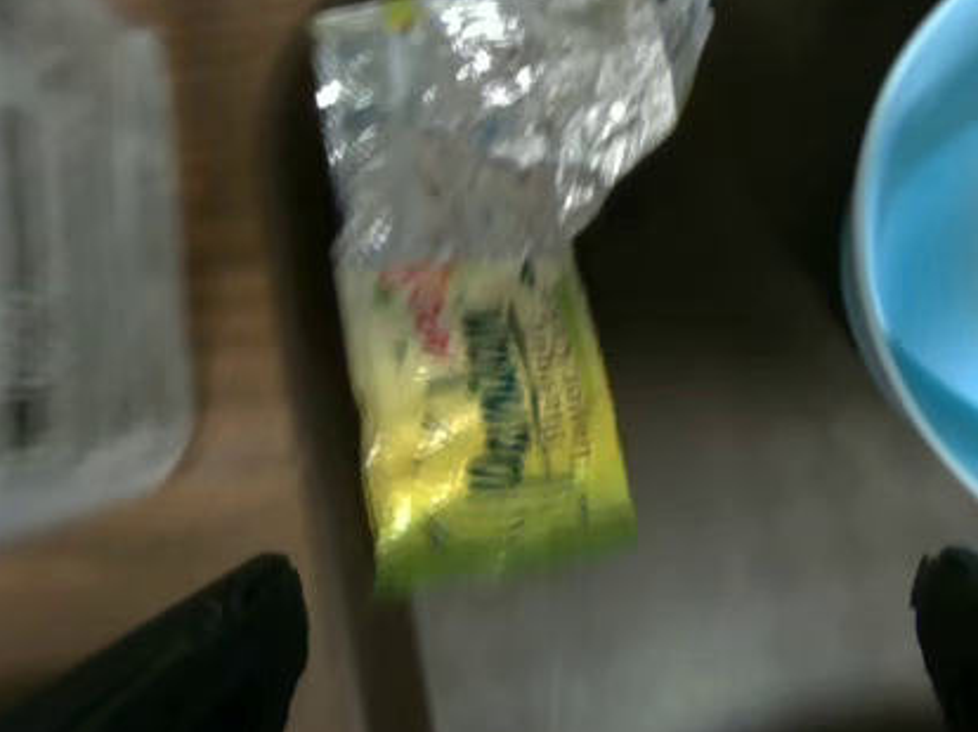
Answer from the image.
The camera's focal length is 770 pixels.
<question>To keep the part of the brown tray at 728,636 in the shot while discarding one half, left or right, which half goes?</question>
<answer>Left</answer>
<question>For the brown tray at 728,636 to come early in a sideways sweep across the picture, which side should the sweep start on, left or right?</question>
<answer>Right</answer>
